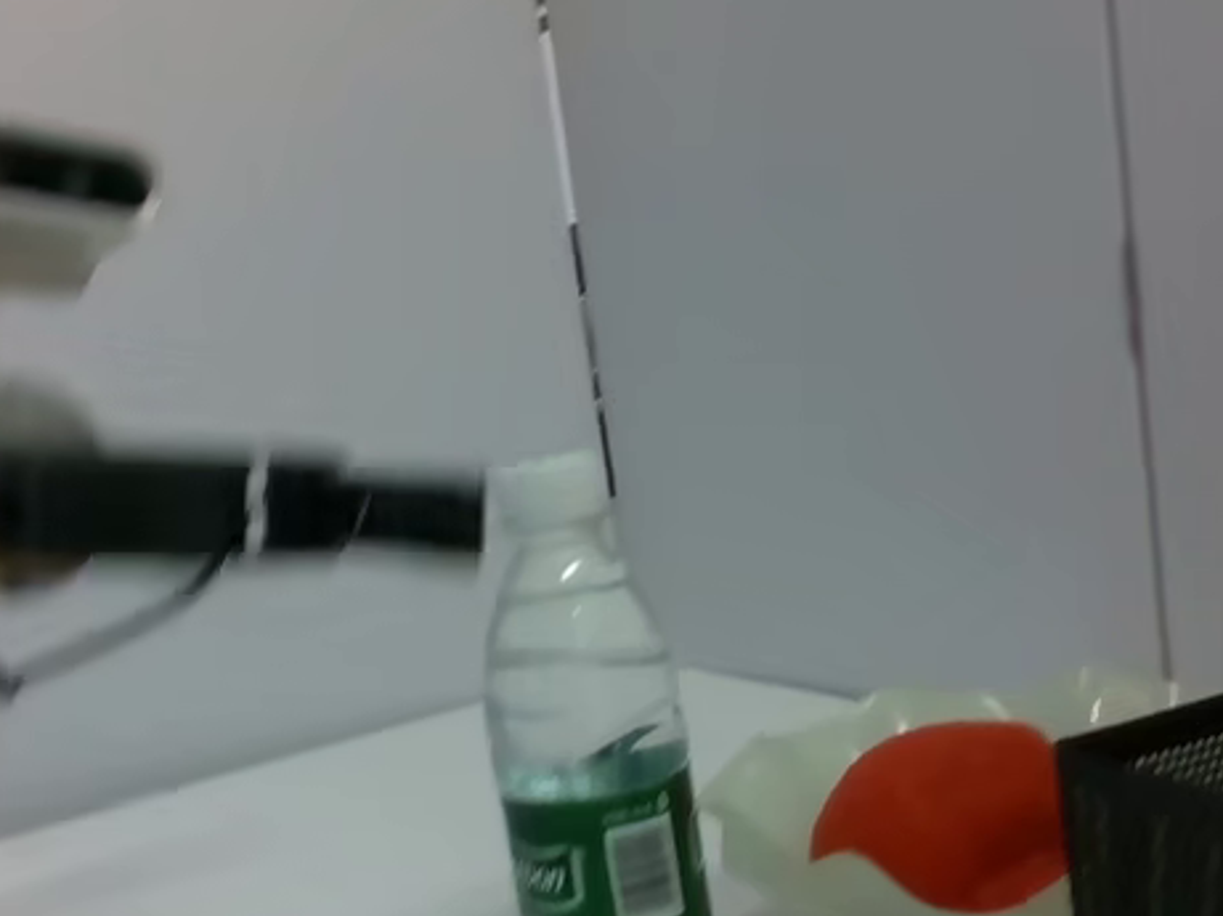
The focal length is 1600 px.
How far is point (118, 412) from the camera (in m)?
0.878
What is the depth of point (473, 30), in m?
0.933
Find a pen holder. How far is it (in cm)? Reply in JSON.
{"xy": [1216, 813], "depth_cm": 30.8}
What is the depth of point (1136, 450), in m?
0.652
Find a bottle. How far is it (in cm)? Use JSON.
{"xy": [584, 715], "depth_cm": 46.6}
